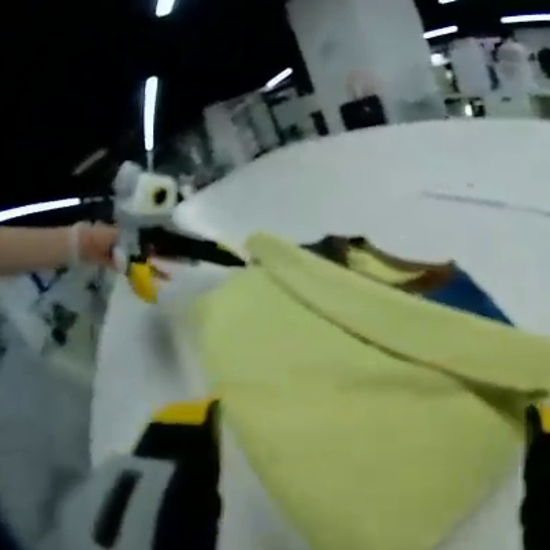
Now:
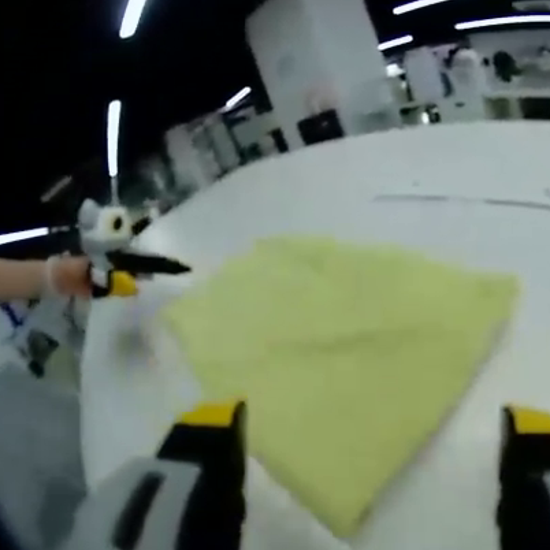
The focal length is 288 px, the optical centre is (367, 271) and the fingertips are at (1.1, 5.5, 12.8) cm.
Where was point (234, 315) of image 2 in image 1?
[264, 317]
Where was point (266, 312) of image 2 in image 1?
[299, 319]
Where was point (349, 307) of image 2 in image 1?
[391, 327]
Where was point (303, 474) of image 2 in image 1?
[325, 522]
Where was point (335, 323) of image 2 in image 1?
[375, 345]
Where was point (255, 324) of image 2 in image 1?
[286, 332]
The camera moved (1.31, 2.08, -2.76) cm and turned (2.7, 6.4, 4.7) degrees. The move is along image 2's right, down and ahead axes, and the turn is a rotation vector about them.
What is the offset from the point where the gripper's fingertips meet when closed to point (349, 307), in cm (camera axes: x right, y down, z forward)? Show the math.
Match in image 1: (391, 327)
Lens distortion: small
Without the rotation = (391, 327) rotated by (-2.7, -6.4, -4.7) degrees = (364, 340)
Shift in y = 340 - 307 = 33 px
Pixels from centre = 340 - 271 = 69 px
Depth = (focal length * move down - pixels from centre * move ahead) / shift = (288 * 2.08 - 69 * (-2.76)) / 33 = (599.04 - (-190.44)) / 33 = 789.48 / 33 = 23.9 cm
Right of the camera = (x - centre x) * depth / focal length = (349 - 367) * 23.9 / 288 = -1.5 cm
Down from the camera = (y - centre y) * depth / focal length = (307 - 271) * 23.9 / 288 = 3.0 cm
From the fingertips = (right, down, depth) - fingertips = (-1.5, 3.0, 23.9) - (1.1, 5.5, 12.8) = (-2.6, -2.5, 11.1) cm
Is that point where the fingertips would close? no
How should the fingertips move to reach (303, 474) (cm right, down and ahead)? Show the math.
Match in image 1: (325, 522)
Lens distortion: too large to triangulate
Estimated depth: about 13.5 cm
Right of the camera: about -3.7 cm
Down from the camera: about 11.8 cm
From the fingertips = (right, down, depth) - fingertips = (-3.7, 11.8, 13.5) - (1.1, 5.5, 12.8) = (-4.8, 6.3, 0.7) cm
Is that point where the fingertips would close? no
